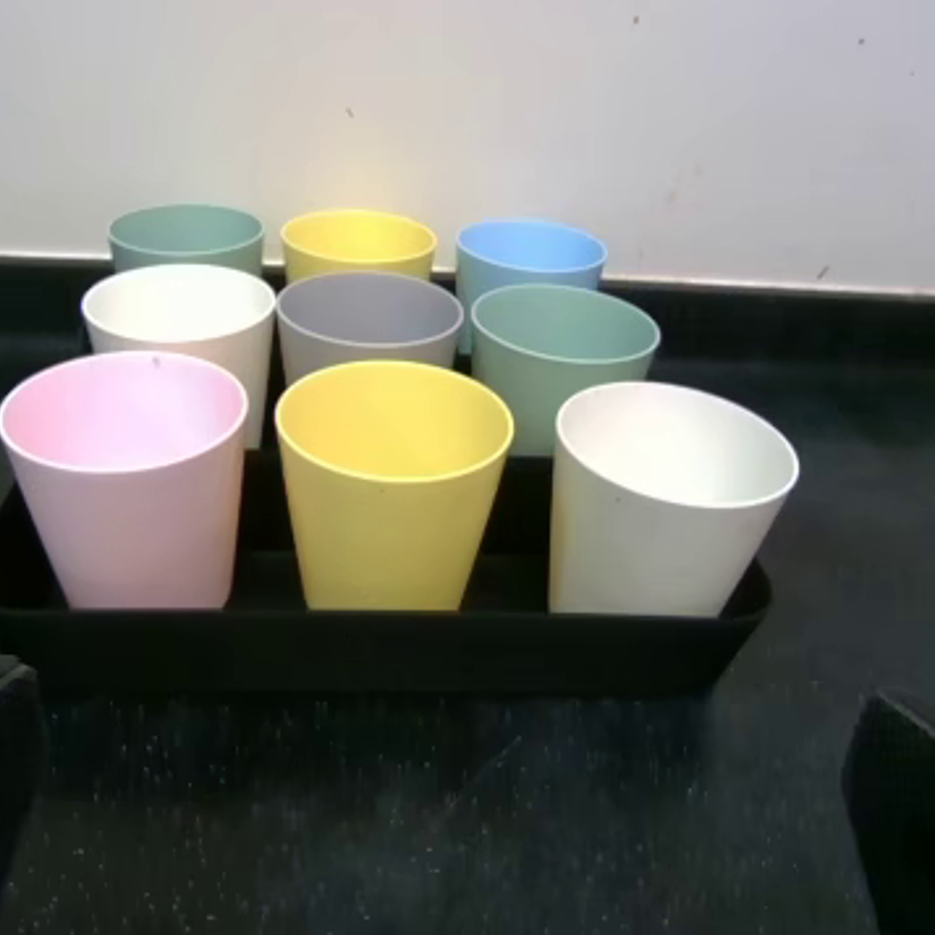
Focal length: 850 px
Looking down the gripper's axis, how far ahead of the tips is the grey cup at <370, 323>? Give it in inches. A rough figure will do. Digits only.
11
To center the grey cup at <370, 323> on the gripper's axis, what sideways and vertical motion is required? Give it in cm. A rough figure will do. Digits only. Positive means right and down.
(-3, 4)
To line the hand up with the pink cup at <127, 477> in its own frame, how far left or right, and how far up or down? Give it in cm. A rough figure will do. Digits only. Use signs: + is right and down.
(-9, 3)
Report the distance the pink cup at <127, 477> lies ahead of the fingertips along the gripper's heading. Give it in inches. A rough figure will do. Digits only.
5
